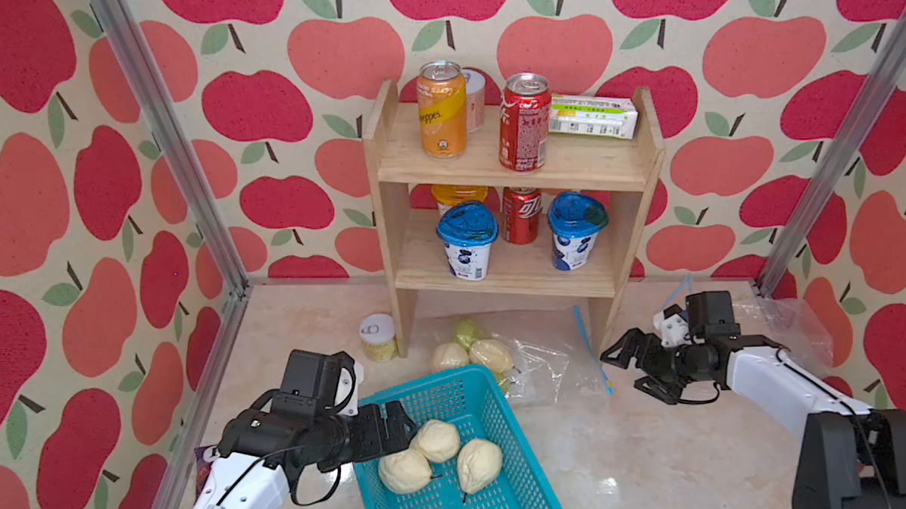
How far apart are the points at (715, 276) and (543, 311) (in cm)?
42.3
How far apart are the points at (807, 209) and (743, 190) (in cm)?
13.1
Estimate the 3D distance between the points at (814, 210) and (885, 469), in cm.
73.1
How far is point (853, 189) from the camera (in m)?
0.99
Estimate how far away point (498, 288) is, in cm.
93.9
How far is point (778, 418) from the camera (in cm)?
61.0
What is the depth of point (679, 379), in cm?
83.3
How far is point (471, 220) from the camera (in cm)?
89.1
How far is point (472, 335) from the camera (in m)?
1.07
